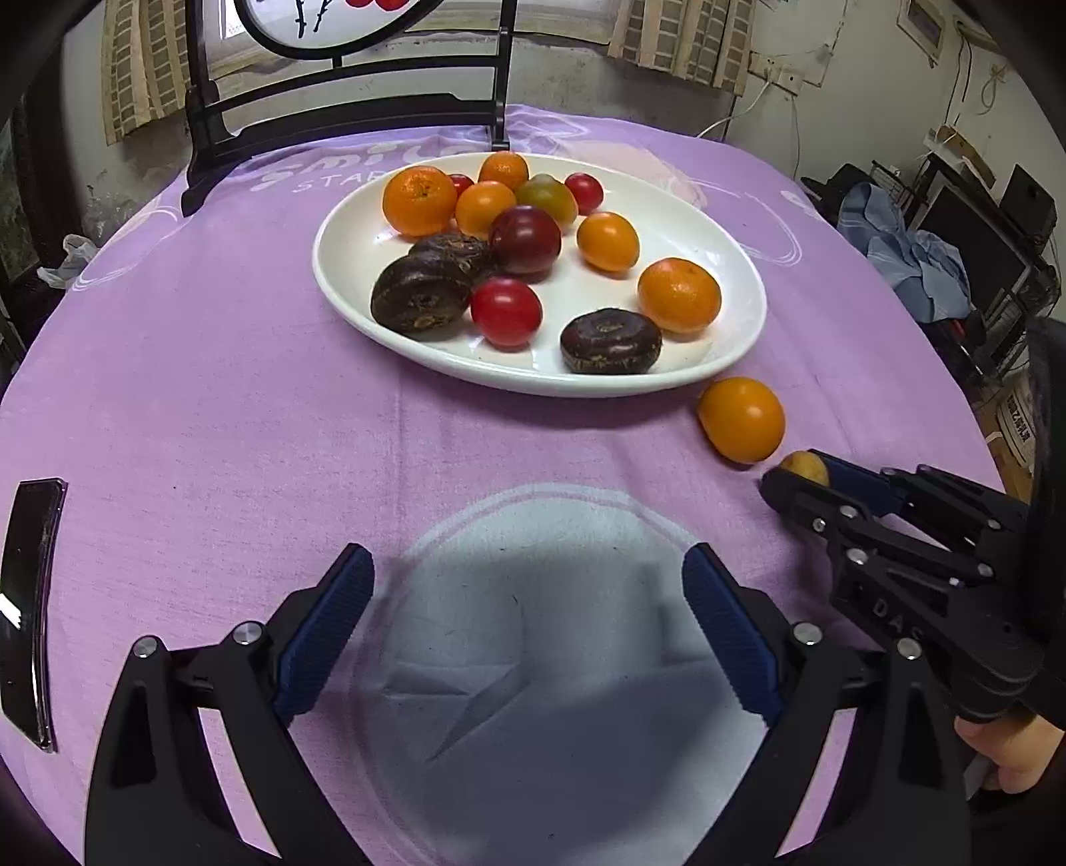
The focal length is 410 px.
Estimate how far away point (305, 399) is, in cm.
16.2
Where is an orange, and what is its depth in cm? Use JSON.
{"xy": [741, 416], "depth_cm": 14.8}
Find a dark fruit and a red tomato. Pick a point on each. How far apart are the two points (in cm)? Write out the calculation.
Dark fruit: at (608, 341), depth ≈ 15.3 cm
Red tomato: at (505, 308), depth ≈ 16.0 cm
Gap across the image ≈ 4.3 cm
Depth gap = 16.0 − 15.3 = 0.7 cm
Straight-line distance = √(gap across the image² + depth gap²) = √(4.3² + 0.7²) = 4.4 cm
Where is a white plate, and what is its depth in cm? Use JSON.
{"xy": [357, 242], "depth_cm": 20.6}
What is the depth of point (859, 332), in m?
0.241
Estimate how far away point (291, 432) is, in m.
0.153
